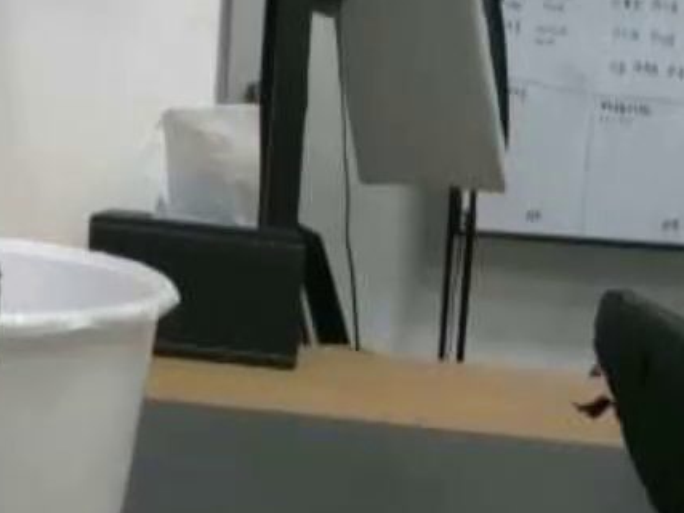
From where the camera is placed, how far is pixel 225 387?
643 millimetres

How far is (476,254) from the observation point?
9.910 ft

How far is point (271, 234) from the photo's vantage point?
73.2cm

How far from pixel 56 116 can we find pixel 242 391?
350 millimetres

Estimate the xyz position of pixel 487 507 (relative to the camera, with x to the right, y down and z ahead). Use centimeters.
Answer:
(8.3, 11.0, 46.2)

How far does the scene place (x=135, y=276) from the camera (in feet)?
1.30

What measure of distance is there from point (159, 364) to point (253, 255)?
11.6cm

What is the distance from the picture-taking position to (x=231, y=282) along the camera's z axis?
2.362 feet

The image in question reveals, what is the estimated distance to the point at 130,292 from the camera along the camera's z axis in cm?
39.2

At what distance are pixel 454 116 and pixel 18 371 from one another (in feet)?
5.73

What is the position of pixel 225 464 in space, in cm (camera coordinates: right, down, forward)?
(-7.2, 9.5, 46.6)

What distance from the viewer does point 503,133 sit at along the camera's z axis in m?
1.93

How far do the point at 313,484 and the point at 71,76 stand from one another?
0.51 metres

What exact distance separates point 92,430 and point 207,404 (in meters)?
0.29

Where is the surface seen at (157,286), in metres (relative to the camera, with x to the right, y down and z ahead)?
(-0.091, 0.011, 0.373)

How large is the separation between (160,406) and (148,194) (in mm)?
310

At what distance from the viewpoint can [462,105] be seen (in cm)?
191.1

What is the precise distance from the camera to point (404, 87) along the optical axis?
2.00 m
